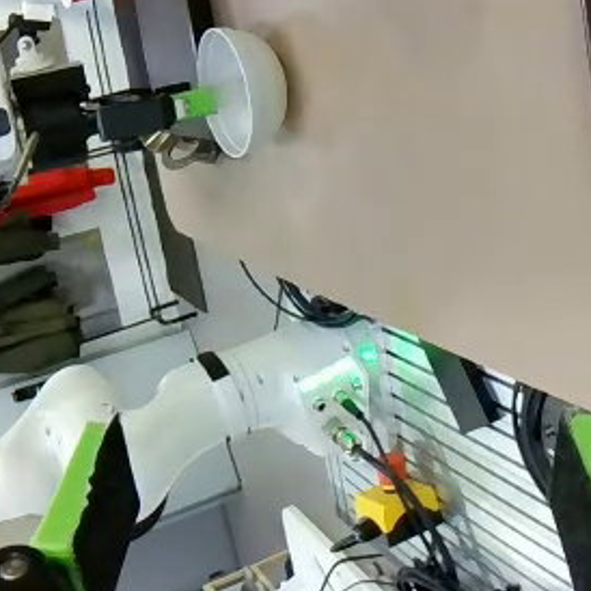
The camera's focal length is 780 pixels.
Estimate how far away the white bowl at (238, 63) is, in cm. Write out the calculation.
Physical span ~ 10.7 cm
Edges: (241, 31), (241, 156)
Span in the image = 156 - 31 = 125 px
Distance from the camera = focal length * physical span / span in the image = 780 * 10.7 / 125 = 66.8 cm
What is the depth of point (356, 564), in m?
1.044
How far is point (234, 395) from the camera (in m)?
0.932
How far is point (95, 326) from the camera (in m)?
4.832
